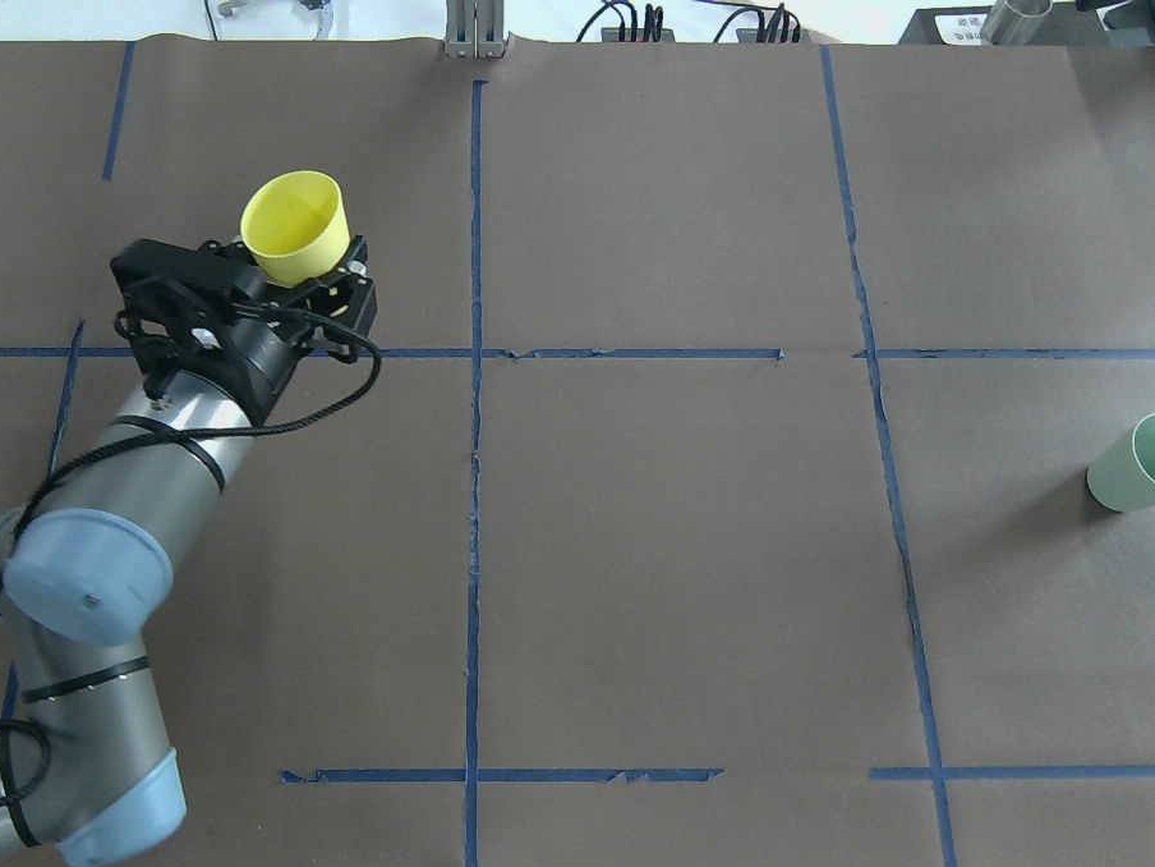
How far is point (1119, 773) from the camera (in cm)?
76.2
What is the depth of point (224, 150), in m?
0.983
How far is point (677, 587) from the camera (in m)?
0.818
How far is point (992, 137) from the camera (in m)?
0.991
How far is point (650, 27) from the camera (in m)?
1.111
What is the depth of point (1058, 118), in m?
1.011
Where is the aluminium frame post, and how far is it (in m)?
(474, 28), 0.990 m
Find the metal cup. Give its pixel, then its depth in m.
(1009, 23), 1.074 m
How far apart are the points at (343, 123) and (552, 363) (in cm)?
37.1
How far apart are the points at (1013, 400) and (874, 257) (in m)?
0.200
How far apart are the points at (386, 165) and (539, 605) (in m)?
0.511
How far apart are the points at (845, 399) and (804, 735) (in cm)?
32.9
